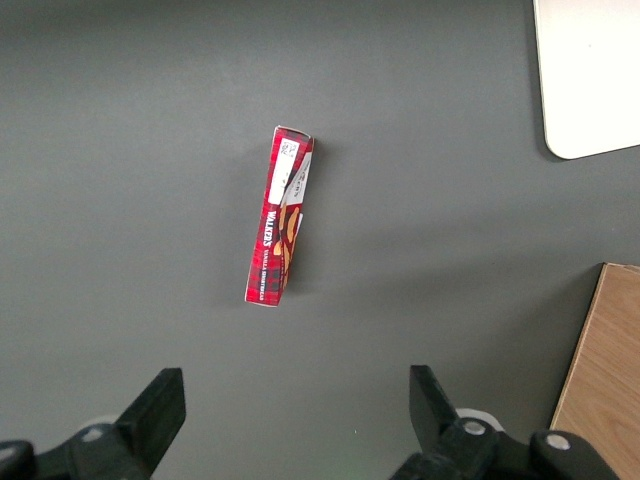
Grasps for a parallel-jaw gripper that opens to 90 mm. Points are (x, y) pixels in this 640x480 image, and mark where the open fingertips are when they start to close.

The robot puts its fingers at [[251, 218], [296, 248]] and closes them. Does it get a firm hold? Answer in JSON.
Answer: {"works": true}

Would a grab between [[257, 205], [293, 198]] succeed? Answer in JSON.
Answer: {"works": true}

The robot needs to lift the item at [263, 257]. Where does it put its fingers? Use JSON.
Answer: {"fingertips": [[255, 213], [290, 221]]}

